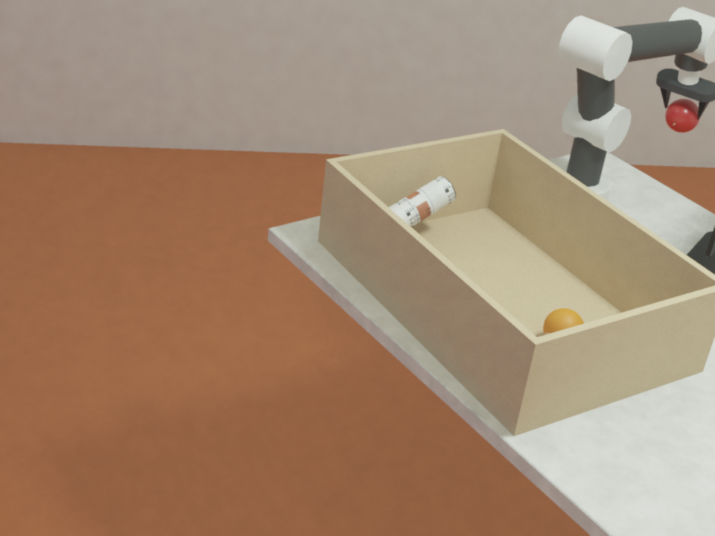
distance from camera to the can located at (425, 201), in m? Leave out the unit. 2.05
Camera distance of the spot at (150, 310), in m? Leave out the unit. 3.44
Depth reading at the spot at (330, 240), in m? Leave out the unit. 2.05
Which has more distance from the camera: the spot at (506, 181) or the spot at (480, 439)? spot at (480, 439)
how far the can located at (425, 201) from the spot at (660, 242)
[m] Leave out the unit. 0.43
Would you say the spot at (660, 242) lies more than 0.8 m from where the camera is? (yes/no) Yes
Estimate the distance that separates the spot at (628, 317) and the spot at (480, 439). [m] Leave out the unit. 1.48
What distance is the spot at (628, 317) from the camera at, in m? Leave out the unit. 1.67
